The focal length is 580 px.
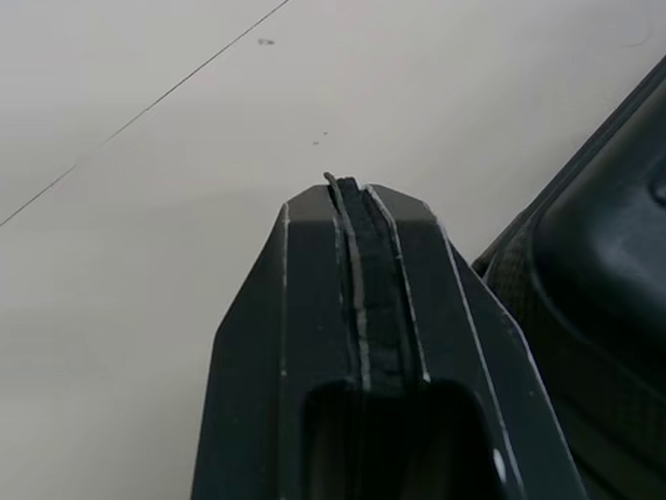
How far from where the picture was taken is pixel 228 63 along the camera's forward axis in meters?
0.179

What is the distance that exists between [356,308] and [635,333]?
34 millimetres

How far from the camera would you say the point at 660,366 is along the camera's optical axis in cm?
6.8

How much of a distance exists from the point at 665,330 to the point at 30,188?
0.154m

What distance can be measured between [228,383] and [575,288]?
4.4 centimetres

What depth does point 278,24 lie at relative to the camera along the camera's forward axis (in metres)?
0.191

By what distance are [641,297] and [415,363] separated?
31 millimetres

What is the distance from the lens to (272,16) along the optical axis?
194 millimetres

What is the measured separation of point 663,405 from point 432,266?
34mm

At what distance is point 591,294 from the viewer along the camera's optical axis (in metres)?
0.071

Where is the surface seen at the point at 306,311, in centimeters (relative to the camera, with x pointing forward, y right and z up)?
(6.1, -0.3, -0.6)

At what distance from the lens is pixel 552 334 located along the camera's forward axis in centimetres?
7.7

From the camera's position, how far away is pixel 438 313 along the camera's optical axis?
61mm

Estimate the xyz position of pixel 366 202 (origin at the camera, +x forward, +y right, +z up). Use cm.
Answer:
(7.9, 0.5, 0.7)

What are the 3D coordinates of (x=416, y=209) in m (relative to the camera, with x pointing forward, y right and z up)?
(0.076, 0.011, 0.005)

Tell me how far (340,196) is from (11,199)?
116 millimetres

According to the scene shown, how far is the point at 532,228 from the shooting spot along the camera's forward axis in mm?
82

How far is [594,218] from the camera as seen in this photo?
0.075 metres
